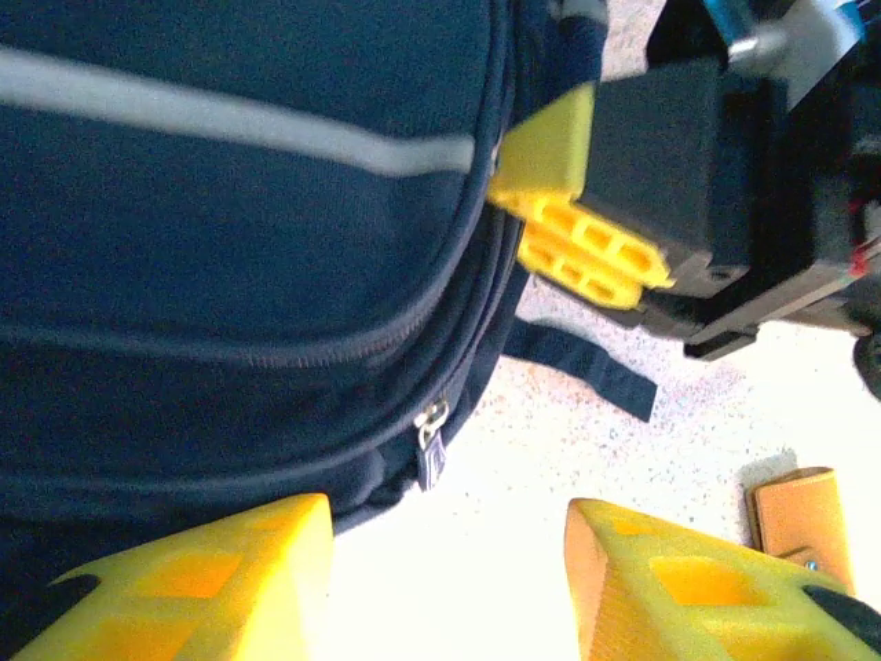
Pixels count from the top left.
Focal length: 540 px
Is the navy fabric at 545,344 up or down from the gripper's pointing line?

You'd move down.

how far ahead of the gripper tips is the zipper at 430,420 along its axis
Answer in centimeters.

Close to 5.6 cm.

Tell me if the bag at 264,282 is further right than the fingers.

No

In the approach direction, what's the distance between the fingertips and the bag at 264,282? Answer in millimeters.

52 mm.

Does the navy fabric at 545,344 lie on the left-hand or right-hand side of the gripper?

Right, as far as I can tell.

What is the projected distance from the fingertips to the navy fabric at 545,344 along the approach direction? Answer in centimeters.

18.9 cm ahead.

